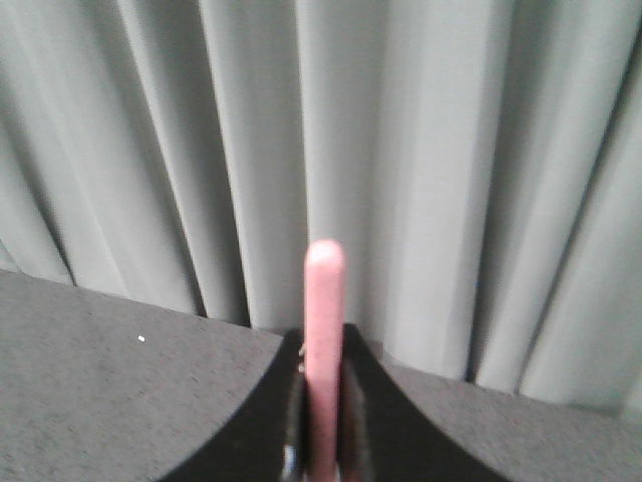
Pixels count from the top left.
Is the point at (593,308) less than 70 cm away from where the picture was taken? yes
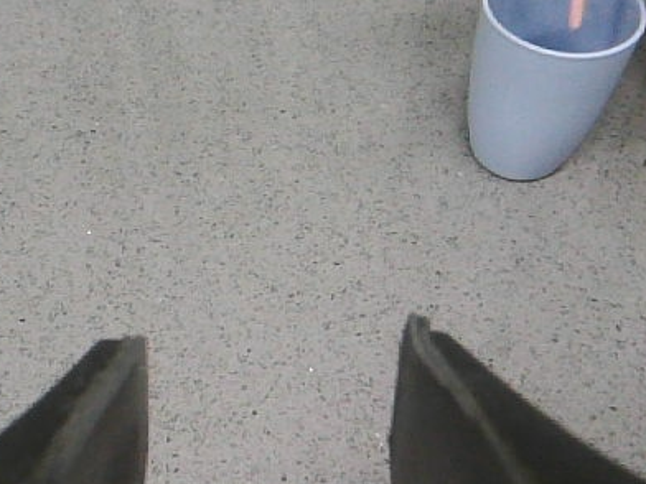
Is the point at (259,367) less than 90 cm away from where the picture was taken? yes
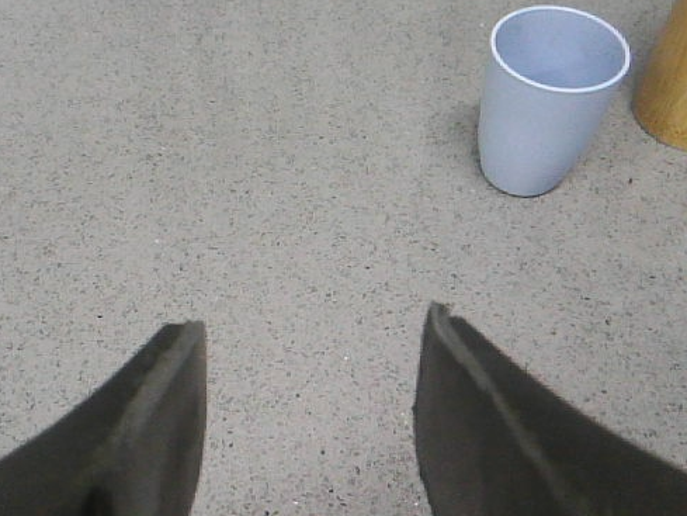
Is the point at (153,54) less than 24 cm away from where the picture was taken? no
